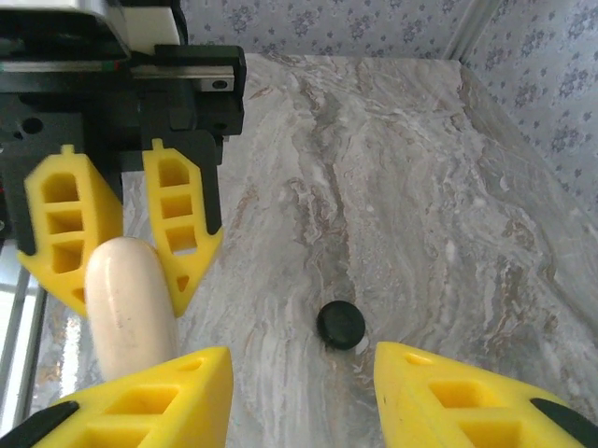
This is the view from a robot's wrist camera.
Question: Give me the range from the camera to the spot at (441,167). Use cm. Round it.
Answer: Looks like 55 cm.

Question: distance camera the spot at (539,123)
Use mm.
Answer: Maybe 622 mm.

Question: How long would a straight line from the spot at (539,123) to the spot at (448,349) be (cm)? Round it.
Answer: Around 46 cm, point to point.

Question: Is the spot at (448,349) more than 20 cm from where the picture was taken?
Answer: yes

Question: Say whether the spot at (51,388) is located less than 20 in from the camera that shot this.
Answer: yes

